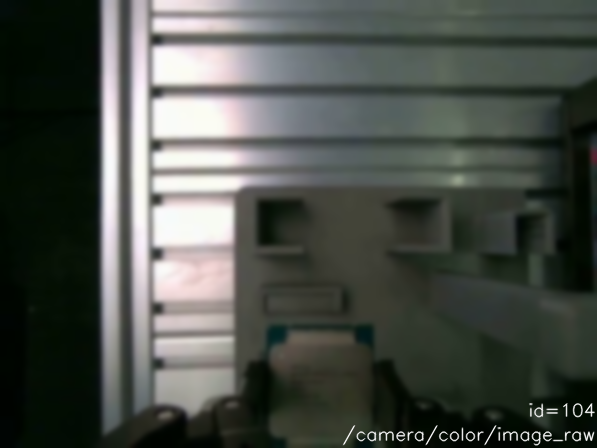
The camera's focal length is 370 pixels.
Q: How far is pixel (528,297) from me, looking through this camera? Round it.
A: 16 cm
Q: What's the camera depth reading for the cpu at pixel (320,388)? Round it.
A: 15 cm
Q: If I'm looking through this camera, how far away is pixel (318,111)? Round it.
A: 28 cm
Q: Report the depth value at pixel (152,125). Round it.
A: 27 cm
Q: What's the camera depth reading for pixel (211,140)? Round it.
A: 27 cm
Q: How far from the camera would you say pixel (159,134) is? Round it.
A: 27 cm
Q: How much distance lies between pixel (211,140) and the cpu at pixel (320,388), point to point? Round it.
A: 19 cm
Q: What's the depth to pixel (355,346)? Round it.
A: 15 cm
